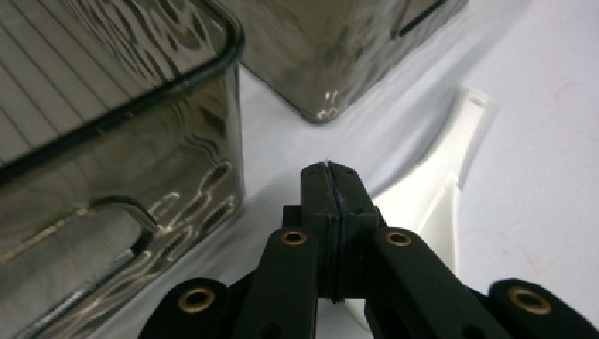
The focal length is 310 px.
Input: Range to the surface at (349, 262)?
Output: 78 millimetres
Input: Need depth of the spoon at (441, 191) from the camera.
Output: 136 millimetres
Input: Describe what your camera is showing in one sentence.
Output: A black gripper with brass-coloured fittings is over a white surface, with a white spoon and smoky see-through bins nearby.
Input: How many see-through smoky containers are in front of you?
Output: There are two see-through smoky containers.
Input: Say the depth of the surface at (96, 314).
Output: 89 millimetres
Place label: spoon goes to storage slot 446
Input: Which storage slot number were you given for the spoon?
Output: Storage slot 446
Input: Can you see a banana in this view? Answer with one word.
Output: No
Input: What depth would a depth sensor at the camera report for the surface at (88, 249)?
Output: 64 millimetres
